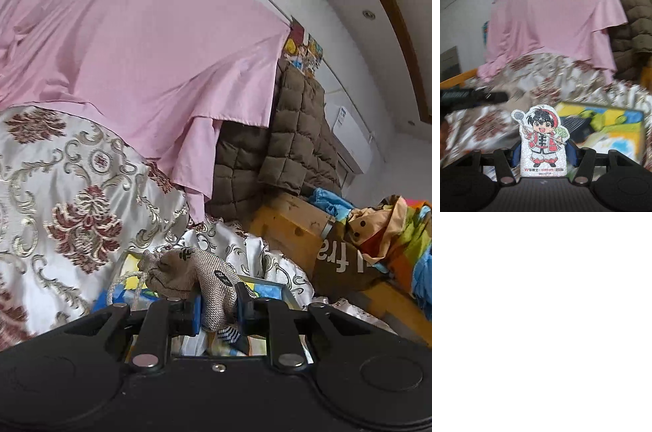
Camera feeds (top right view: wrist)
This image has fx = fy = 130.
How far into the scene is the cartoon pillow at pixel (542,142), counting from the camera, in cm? 11 centimetres
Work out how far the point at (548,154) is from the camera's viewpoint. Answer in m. 0.11 metres
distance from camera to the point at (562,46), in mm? 925 millimetres
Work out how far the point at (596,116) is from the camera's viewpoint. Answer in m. 0.42 metres
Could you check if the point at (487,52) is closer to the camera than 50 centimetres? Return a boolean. false
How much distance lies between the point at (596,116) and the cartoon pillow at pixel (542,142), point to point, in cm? 36 centimetres
